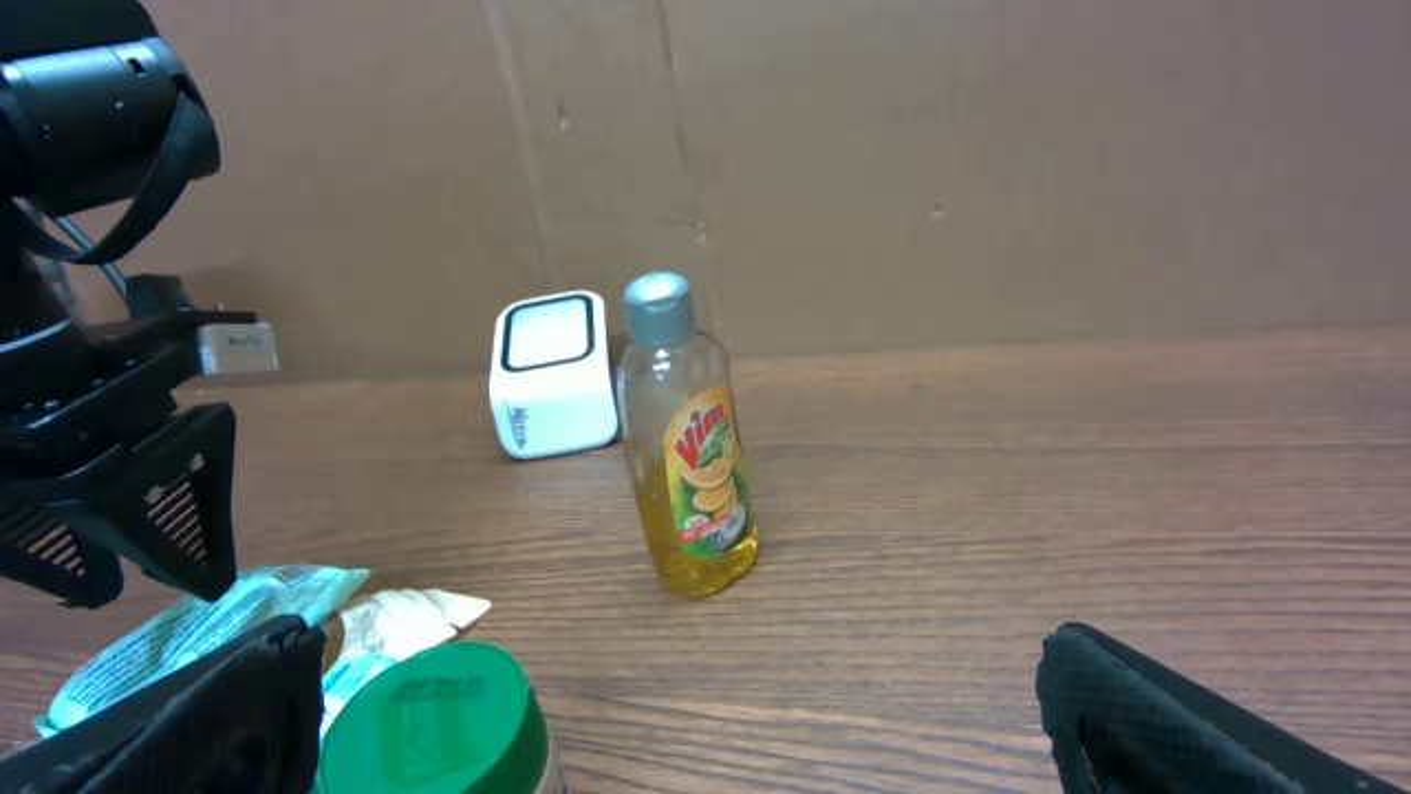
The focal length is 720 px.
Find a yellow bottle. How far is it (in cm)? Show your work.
Position in the image: (673, 376)
Edge pixels: (624, 444), (735, 424)
Apparent size = √((735 - 624)² + (444 - 424)²) = 113 px
Real size ≈ 5.5 cm
Distance from the camera = focal length · real size / apparent size = 720 · 5.5 / 113 = 35.0 cm
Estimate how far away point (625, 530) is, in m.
0.435
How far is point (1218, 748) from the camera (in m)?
0.067
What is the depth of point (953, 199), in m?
0.543
